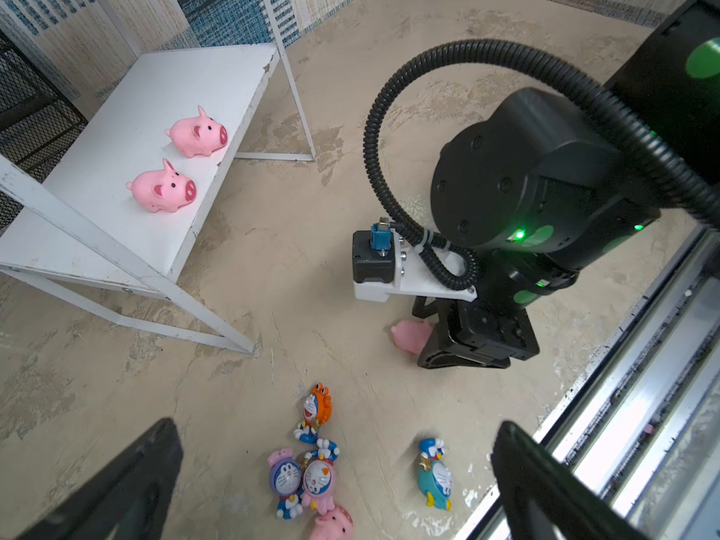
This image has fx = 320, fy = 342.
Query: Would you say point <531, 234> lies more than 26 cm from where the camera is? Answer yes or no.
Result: No.
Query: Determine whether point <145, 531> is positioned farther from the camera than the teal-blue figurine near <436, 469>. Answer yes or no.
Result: No.
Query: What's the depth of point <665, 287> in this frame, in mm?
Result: I'd estimate 348 mm.
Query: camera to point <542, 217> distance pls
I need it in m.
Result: Estimated at 0.146 m.
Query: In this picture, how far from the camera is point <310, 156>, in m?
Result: Looks like 0.488 m.
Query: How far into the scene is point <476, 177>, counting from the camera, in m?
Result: The depth is 0.153 m.
